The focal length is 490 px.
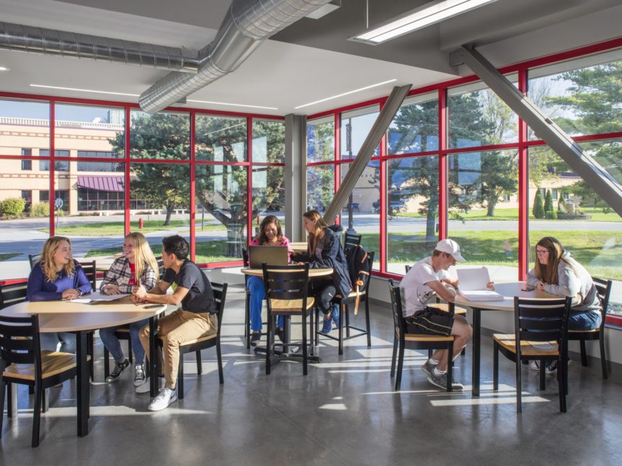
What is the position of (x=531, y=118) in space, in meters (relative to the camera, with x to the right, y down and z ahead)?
(2.44, -1.27, 5.47)

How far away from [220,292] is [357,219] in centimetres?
466

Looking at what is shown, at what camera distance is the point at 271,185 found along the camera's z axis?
988cm

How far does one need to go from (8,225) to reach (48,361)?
5.08 m

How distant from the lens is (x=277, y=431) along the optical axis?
12.0 ft

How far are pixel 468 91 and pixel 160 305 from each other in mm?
5042

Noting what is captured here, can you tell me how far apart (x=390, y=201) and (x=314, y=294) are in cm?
296

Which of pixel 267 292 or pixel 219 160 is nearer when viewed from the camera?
pixel 267 292

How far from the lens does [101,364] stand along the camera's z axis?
5176 millimetres

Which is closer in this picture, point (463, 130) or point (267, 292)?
point (267, 292)

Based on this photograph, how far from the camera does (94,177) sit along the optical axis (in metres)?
8.35

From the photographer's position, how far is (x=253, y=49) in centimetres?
449

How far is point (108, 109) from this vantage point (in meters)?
8.37

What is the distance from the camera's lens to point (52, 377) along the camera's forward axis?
348 cm

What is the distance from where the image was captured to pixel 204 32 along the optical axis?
5.00m

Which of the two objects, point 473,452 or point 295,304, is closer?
point 473,452

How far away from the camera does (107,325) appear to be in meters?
3.54

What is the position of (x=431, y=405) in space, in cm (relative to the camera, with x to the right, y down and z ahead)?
(100, 143, 411)

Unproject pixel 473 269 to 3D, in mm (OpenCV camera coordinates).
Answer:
(1565, 353, 4742)

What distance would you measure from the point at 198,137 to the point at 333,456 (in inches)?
277

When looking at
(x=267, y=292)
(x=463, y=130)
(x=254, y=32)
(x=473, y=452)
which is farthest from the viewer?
(x=463, y=130)

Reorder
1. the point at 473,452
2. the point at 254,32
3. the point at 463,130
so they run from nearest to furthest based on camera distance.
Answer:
1. the point at 473,452
2. the point at 254,32
3. the point at 463,130

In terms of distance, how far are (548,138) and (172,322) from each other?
170 inches
